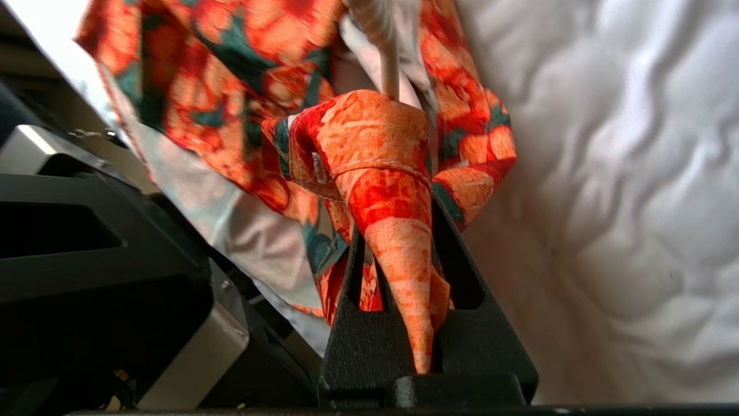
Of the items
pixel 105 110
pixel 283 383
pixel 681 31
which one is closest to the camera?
pixel 681 31

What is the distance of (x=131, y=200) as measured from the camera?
477 millimetres

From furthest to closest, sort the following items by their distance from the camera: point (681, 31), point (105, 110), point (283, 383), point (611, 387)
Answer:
point (105, 110), point (283, 383), point (611, 387), point (681, 31)

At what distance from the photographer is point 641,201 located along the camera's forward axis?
276 millimetres

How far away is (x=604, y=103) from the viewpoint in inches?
10.85

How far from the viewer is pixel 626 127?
0.896ft

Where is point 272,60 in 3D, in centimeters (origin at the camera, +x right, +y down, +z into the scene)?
(-9.1, -13.5, 34.2)

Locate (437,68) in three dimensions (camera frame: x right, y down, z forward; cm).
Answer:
(5.0, -10.5, 28.1)

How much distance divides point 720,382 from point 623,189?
0.161 metres

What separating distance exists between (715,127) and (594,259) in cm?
11.9

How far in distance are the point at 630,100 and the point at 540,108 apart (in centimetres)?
6.1

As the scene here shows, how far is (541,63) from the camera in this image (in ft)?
0.932

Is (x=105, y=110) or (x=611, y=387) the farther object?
(x=105, y=110)

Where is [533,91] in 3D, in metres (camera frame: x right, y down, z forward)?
(0.126, -0.091, 0.290)

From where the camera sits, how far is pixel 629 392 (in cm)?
30.2

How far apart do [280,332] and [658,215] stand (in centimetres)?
40.2

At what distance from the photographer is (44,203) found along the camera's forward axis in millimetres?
350

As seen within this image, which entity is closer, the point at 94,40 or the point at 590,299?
the point at 590,299

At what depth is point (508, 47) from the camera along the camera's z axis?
0.286m

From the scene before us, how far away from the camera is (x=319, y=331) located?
17.28 inches

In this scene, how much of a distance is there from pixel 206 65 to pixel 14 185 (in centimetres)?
21.8

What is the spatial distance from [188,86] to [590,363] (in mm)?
495

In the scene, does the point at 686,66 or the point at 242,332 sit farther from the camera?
the point at 242,332
